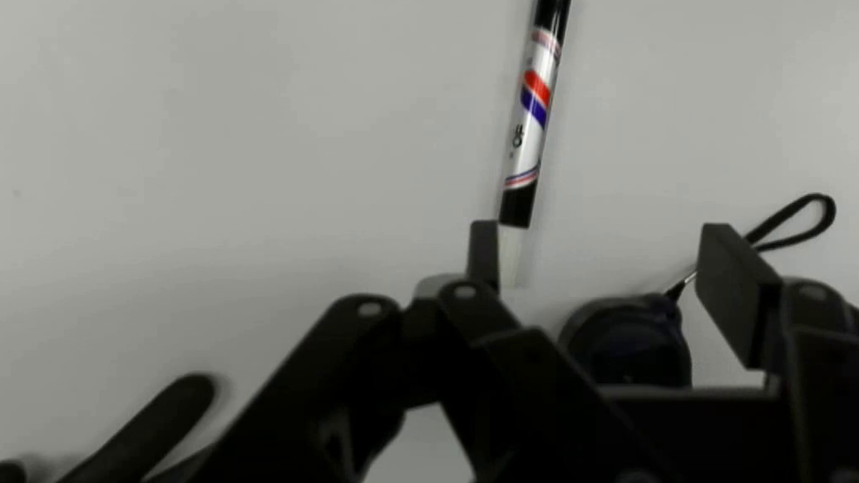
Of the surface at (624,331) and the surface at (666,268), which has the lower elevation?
surface at (666,268)
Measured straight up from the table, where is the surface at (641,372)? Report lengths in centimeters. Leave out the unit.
3.0
